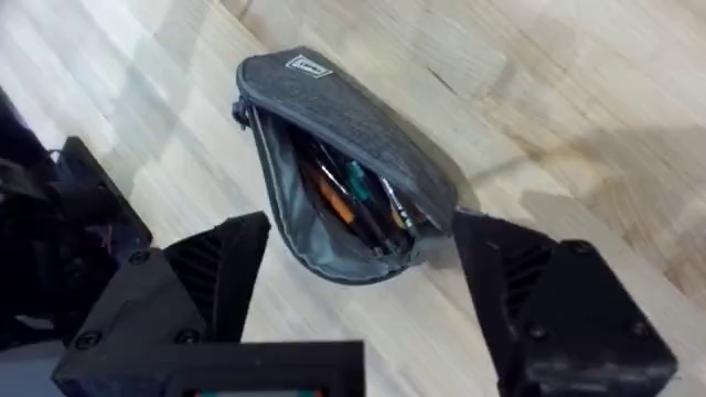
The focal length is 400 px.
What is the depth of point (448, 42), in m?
0.33
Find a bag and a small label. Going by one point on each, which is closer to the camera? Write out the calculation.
Bag: pixel (300, 99), depth: about 29.9 cm
Small label: pixel (302, 64), depth: about 34.6 cm
Depths: 29.9 < 34.6
Closer to the camera: bag
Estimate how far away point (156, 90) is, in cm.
49.2
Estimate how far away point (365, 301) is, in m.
0.40
